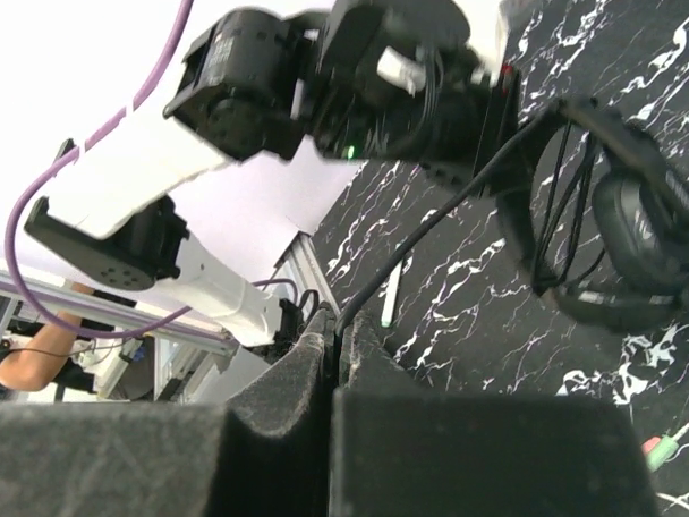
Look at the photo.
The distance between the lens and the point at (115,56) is 724 mm.
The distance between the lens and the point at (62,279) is 895 mm.
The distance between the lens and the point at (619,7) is 566 mm.
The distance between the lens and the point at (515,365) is 503 mm.
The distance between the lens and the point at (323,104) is 299 mm.
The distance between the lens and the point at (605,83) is 543 mm.
